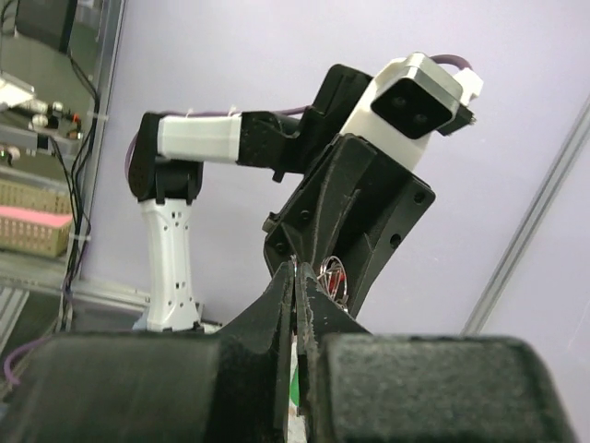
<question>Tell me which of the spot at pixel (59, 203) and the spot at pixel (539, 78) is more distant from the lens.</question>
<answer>spot at pixel (59, 203)</answer>
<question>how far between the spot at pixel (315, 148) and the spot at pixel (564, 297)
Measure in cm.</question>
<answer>76.1</answer>
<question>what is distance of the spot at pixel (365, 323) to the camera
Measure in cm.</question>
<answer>96.3</answer>
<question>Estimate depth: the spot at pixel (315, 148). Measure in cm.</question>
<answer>33.2</answer>
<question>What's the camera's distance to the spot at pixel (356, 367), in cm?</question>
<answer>3.2</answer>
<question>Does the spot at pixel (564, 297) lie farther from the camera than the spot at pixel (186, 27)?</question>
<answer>Yes.</answer>
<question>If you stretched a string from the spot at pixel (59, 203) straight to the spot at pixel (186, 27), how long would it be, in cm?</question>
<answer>65.4</answer>
